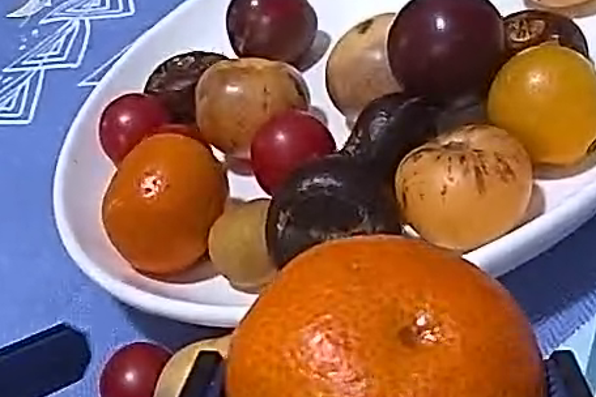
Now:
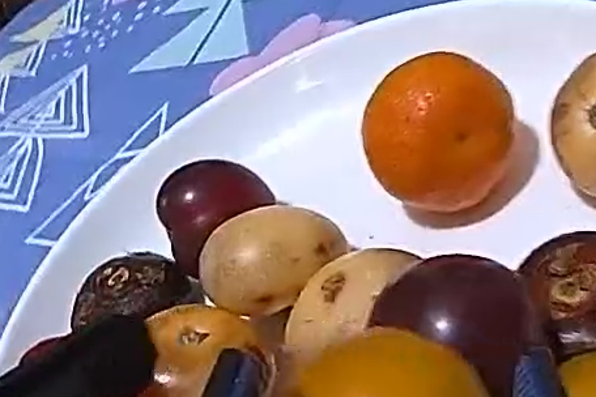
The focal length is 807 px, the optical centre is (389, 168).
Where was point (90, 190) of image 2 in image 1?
[135, 48]
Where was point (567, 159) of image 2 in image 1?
out of view
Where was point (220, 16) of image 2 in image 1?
out of view
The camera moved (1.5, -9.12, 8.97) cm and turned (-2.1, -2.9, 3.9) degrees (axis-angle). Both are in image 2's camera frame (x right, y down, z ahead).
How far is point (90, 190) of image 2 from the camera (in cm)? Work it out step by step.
In image 1: (135, 48)
Lens distortion: too large to triangulate
Depth by eye ≈ 37.8 cm
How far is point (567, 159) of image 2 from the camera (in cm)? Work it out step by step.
In image 1: out of view, so can't triangulate
Depth by eye ≈ 22.3 cm
